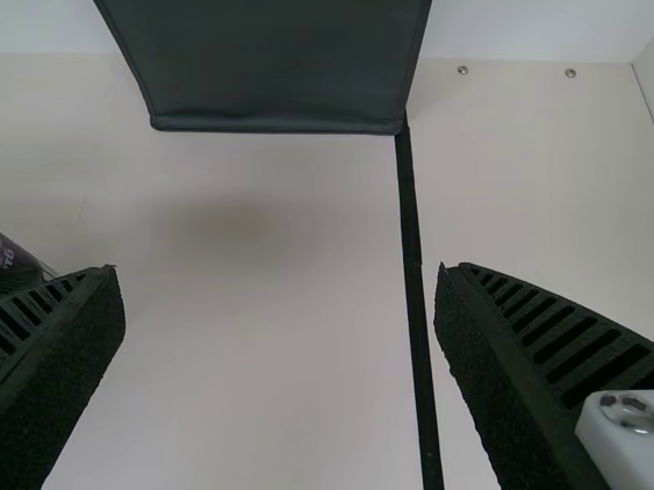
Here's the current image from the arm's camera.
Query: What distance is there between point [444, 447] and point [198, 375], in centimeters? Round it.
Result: roughly 23 cm
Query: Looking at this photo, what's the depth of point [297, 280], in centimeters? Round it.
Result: roughly 46 cm
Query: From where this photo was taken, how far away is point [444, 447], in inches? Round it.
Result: roughly 16 in
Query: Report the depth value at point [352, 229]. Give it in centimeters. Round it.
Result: roughly 48 cm
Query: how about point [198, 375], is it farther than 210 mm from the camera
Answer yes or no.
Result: yes
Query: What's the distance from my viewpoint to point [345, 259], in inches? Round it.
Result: roughly 18 in
